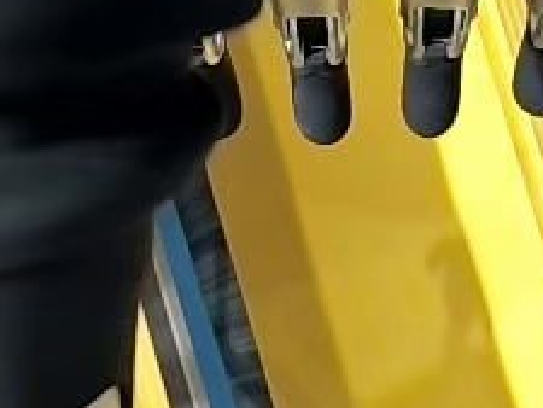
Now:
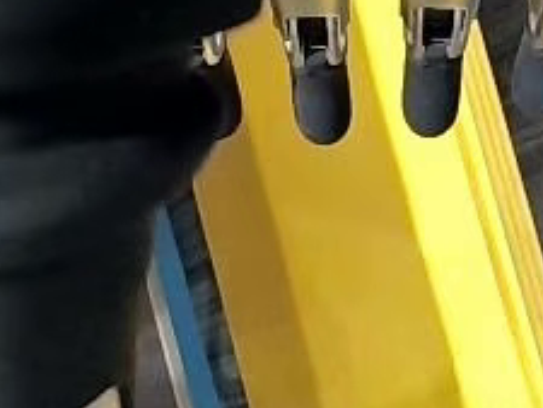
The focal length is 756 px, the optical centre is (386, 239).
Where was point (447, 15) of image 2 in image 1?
on the gripper
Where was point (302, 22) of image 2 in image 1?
on the gripper
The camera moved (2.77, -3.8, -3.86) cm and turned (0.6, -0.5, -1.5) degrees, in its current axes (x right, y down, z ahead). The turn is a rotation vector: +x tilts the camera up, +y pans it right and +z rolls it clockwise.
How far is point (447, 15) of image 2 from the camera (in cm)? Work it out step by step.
In image 1: it moves with the camera, so can't triangulate
Estimated depth ≈ 16.9 cm
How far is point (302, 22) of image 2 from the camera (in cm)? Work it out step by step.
In image 1: it moves with the camera, so can't triangulate
Estimated depth ≈ 17.0 cm
